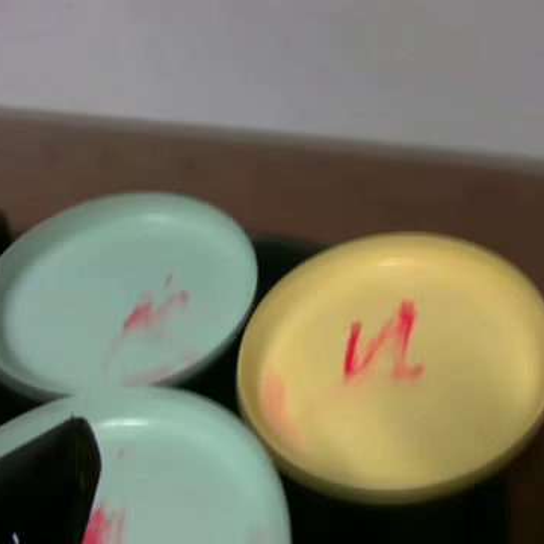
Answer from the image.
Relative to the hand, does the plate @ x=398, y=352 fall on the left or right? Tell me briefly.
Right, no doubt.
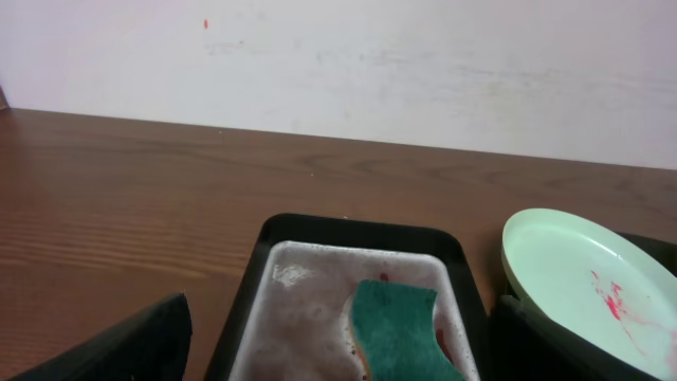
Relative to the hand, does the green sponge fall on the left or right? Tell me briefly.
Right, no doubt.
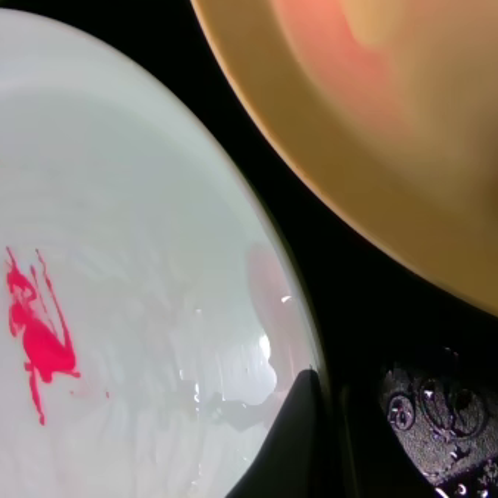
Relative to the hand, does the plate @ x=83, y=351 fall on the left or right? Tell me briefly.
Left, no doubt.
